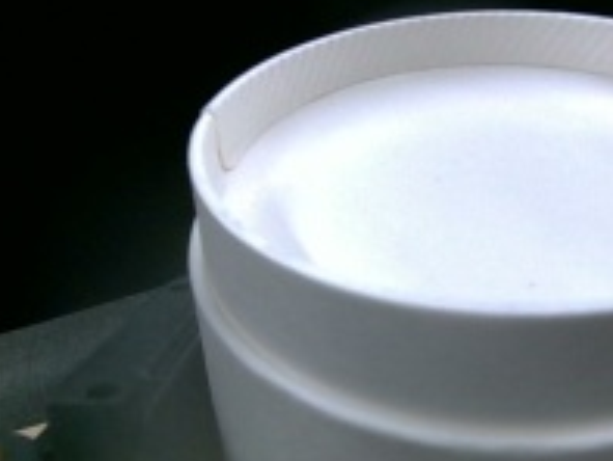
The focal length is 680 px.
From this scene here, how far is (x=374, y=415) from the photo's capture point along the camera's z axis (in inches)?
2.15

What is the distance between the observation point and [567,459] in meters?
0.050

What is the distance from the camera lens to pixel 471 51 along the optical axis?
3.76 inches

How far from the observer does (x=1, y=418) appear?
157.2 centimetres

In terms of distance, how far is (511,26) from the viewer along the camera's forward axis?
94 mm

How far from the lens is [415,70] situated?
9.6cm

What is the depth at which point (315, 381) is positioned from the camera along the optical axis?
0.058 metres
